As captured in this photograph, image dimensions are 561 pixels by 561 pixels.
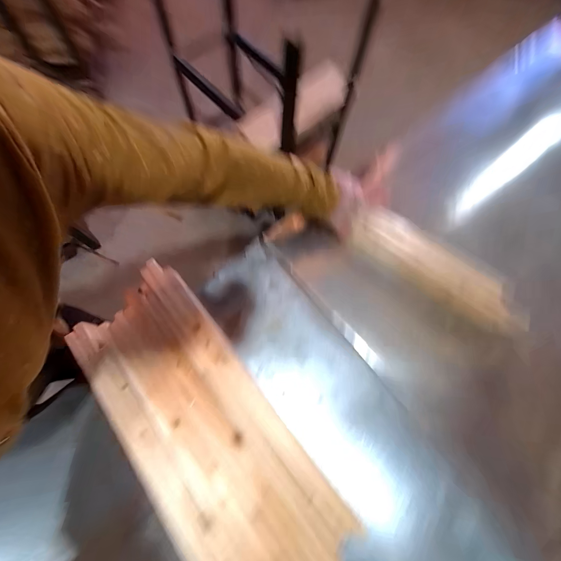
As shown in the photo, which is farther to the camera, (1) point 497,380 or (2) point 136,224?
(2) point 136,224

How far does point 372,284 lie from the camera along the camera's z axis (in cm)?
54.0

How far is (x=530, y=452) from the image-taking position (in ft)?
1.471

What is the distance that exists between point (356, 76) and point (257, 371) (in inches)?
49.52

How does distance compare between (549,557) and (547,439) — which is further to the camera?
(547,439)

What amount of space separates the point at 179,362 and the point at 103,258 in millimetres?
1166

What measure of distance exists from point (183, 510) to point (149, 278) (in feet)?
1.114

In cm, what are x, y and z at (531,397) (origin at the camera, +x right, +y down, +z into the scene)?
(45.8, 21.3, 47.4)

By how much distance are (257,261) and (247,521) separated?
1.304ft

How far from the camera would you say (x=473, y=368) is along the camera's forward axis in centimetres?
49.9

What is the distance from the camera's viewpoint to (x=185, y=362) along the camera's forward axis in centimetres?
41.0

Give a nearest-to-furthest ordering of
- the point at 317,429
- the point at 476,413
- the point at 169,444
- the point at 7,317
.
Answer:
the point at 7,317 < the point at 169,444 < the point at 317,429 < the point at 476,413

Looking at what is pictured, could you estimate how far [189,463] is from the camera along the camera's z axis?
36.5 centimetres

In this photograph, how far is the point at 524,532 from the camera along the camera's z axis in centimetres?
40.2

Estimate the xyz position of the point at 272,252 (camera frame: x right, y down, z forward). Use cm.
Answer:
(-1.7, -5.7, 53.5)

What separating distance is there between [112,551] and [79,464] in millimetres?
130

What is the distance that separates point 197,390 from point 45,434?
0.858ft

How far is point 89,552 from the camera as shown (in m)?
0.370

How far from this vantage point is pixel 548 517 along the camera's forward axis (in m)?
0.407

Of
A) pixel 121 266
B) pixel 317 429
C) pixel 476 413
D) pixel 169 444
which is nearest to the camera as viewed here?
pixel 169 444

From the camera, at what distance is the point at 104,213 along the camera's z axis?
1.288m

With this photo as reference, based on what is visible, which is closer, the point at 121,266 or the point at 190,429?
the point at 190,429

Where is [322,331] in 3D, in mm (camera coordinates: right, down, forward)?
(76, 93, 472)
